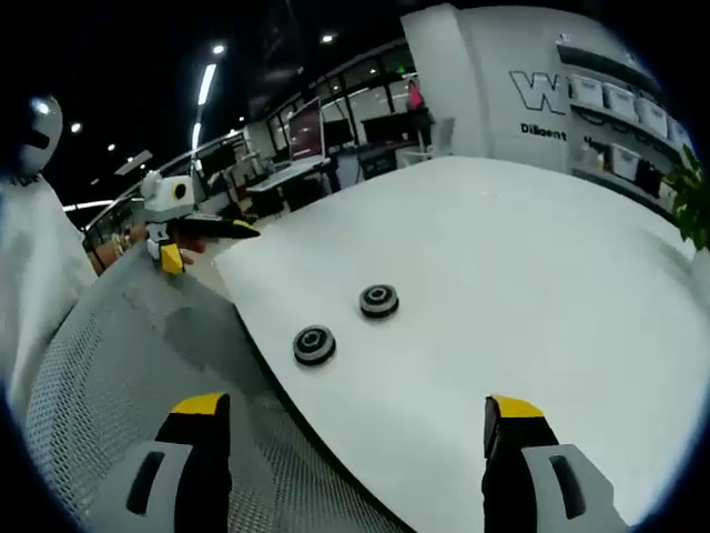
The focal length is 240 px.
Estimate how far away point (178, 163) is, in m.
3.442
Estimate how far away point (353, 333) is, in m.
0.242
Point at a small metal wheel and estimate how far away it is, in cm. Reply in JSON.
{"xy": [314, 343], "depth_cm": 21.4}
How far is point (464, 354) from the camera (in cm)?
19.1
